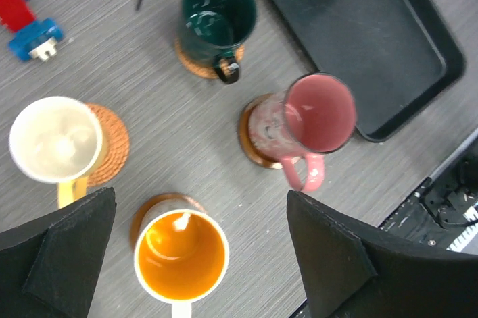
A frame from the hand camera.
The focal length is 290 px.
Query: What is the separation between the fingertips and the pink ghost-patterned ceramic mug located at (303, 120)? Answer in cm.
Result: 29.9
Query: Left or right of the claw is the woven round coaster located at (114, 127)?
Result: left
Query: If the end effector travels 8 centimetres straight along where it's pointed, does it stop short of the woven round coaster located at (114, 127)?
Result: Yes.
